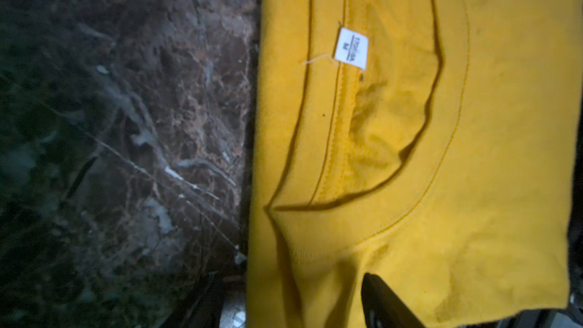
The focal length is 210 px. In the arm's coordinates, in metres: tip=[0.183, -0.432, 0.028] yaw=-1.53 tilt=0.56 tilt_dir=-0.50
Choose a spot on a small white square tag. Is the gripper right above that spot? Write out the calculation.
Small white square tag: at (351, 46)
Where the gripper would land: (288, 278)
Offset right in the image ≈ 0.028 m
Offset up in the image ≈ 0.101 m
Image right, in the arm's axes = (cos(yaw), sin(yaw)) = (cos(-1.53), sin(-1.53)) = (0.041, -0.999)
Image up, in the arm's axes = (-sin(yaw), cos(yaw)) = (0.999, 0.041)
Move = offset right × image right + offset up × image up = 0.028 × (0.041, -0.999) + 0.101 × (0.999, 0.041) = (0.102, -0.024) m
Goal = tip + move = (0.183, -0.432) + (0.102, -0.024) = (0.285, -0.456) m
Distance to move = √(0.102² + (-0.024)²) = 0.105 m
Lined up (within 0.02 m)? 0.105 ≥ 0.02, so no
